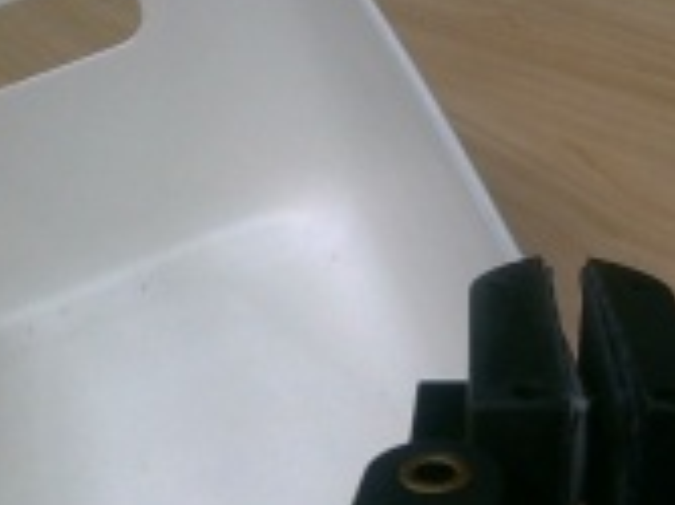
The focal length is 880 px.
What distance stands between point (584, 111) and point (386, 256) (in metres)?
0.13

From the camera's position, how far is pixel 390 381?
0.25 meters

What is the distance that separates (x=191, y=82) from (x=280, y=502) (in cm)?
14.1

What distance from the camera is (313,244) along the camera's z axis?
0.29 metres

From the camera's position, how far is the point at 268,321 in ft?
0.91

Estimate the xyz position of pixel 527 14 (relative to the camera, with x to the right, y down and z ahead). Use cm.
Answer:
(9.0, -11.3, 41.3)

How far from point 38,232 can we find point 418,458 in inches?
10.13

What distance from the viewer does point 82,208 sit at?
307 millimetres

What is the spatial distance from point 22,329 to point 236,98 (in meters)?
0.10

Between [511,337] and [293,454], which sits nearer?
[511,337]

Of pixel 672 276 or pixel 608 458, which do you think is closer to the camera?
pixel 608 458

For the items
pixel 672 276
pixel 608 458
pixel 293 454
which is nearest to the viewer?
pixel 608 458

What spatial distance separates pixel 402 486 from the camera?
6.8 centimetres

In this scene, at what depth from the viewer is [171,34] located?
294 mm

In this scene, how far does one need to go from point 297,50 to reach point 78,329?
115 mm

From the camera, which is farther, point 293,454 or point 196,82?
point 196,82

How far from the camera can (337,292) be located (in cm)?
27.5

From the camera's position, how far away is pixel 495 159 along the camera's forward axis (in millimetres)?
348

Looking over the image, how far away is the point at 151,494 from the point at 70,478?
0.03 metres

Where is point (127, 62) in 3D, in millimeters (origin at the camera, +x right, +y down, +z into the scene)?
(-65, -60, 298)

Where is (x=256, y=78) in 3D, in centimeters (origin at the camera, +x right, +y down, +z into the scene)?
(-2.5, -5.7, 30.0)

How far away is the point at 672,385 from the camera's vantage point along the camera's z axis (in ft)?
0.24

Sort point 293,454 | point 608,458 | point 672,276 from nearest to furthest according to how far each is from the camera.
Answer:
1. point 608,458
2. point 293,454
3. point 672,276
